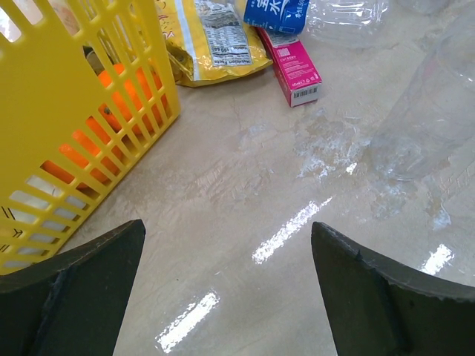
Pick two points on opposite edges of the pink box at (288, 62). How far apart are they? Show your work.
Physical size ≈ 4.1 cm
Edge pixels: (274, 69), (307, 54)
Size in pixels = sqrt((307 - 274)^2 + (69 - 54)^2) = 36 px
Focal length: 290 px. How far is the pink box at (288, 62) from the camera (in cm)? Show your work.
Distance from the camera = focal length * physical size / size in pixels = 290 * 4.1 / 36 = 33.0 cm
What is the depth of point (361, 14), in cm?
33.9
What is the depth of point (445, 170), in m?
0.299
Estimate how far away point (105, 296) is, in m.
0.107
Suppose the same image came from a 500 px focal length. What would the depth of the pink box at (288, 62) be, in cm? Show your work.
Distance from the camera = focal length * physical size / size in pixels = 500 * 4.1 / 36 = 56.9 cm
